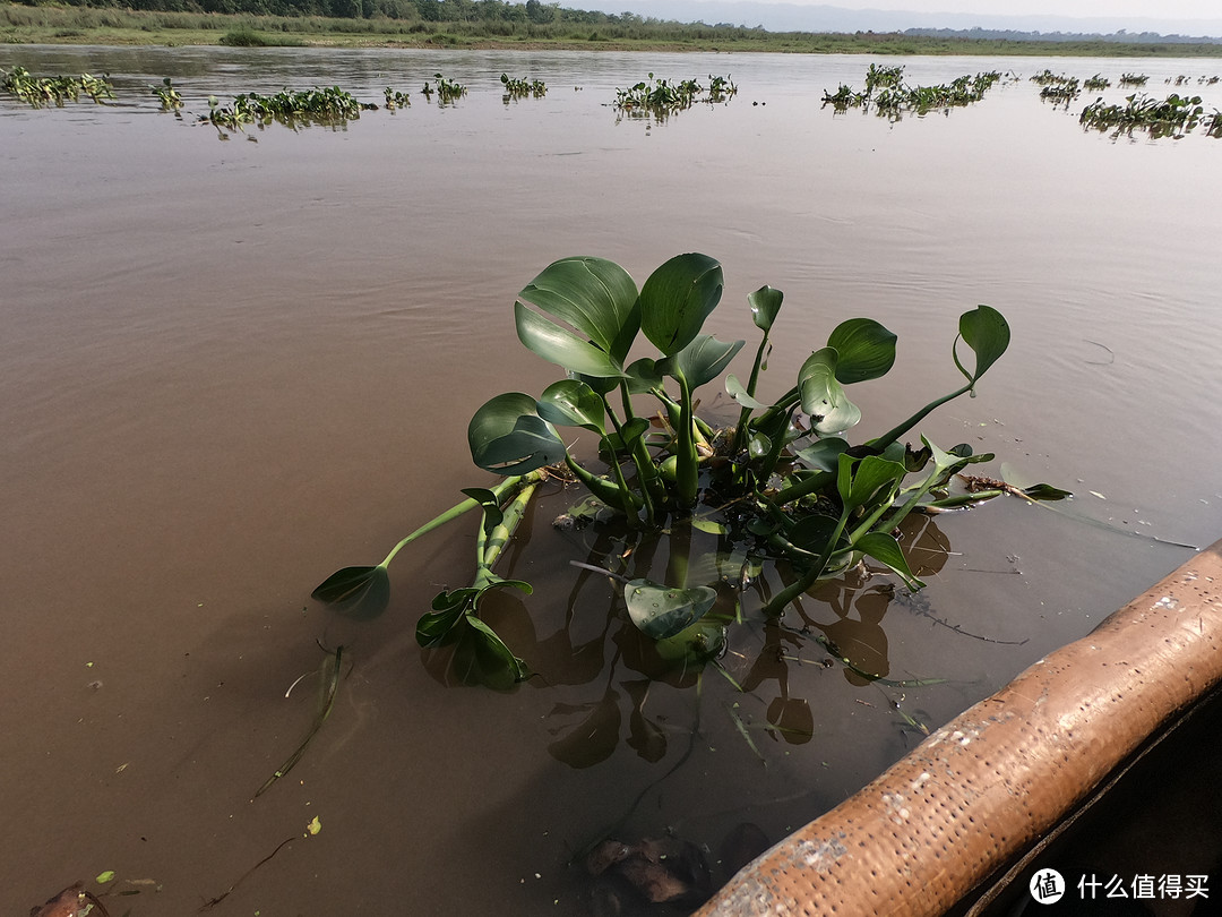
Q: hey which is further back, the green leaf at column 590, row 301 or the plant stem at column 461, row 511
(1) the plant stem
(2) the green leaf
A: (1) the plant stem
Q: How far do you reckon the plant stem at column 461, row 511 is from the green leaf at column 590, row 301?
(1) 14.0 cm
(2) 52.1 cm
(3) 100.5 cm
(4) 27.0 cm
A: (4) 27.0 cm
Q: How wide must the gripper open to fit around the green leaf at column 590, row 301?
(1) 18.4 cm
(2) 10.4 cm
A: (2) 10.4 cm
